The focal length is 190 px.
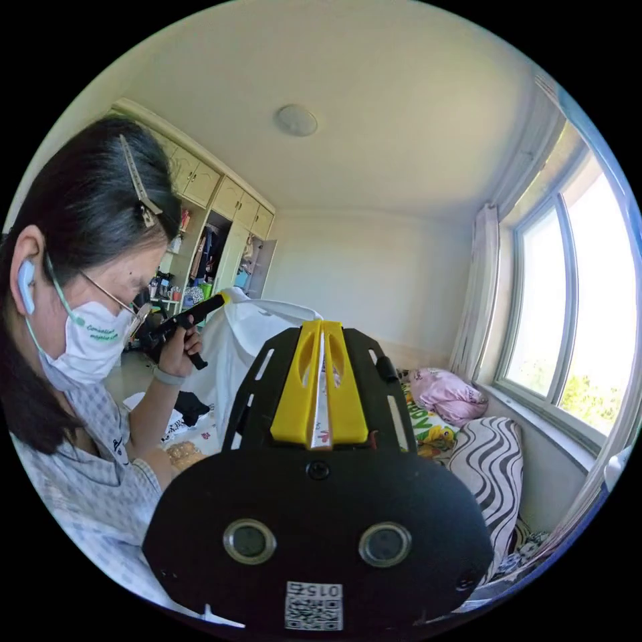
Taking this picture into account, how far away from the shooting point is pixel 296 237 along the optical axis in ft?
9.523

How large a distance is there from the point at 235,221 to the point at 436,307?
9.971ft

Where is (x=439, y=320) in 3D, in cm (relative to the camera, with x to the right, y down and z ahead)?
(150.9, -8.2, 216.8)

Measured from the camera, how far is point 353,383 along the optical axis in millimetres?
78

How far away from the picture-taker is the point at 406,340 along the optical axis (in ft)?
7.625

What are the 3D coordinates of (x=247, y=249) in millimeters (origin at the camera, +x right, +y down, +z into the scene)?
(-1237, -1283, 2859)

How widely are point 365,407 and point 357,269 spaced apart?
8.801ft

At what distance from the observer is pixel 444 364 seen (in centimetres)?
211.6

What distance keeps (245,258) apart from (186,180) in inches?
63.10

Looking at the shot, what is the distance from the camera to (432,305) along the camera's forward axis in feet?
7.223

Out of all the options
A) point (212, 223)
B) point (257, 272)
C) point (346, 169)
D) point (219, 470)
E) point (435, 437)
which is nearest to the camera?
point (219, 470)

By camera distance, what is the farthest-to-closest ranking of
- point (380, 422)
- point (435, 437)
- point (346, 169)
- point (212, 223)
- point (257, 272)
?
point (257, 272), point (212, 223), point (346, 169), point (435, 437), point (380, 422)

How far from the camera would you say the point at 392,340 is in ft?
7.844

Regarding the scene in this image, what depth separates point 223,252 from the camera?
239.8cm

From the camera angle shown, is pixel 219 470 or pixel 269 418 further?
pixel 269 418

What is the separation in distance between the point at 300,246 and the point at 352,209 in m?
1.012

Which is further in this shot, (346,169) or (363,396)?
(346,169)

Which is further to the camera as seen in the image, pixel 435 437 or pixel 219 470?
pixel 435 437

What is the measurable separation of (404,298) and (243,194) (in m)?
2.740

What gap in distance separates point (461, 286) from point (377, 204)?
160.3cm

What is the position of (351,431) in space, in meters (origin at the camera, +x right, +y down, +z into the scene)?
(0.010, 0.037, 0.060)

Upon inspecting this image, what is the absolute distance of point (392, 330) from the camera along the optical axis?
2.393m

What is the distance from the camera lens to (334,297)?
2686mm
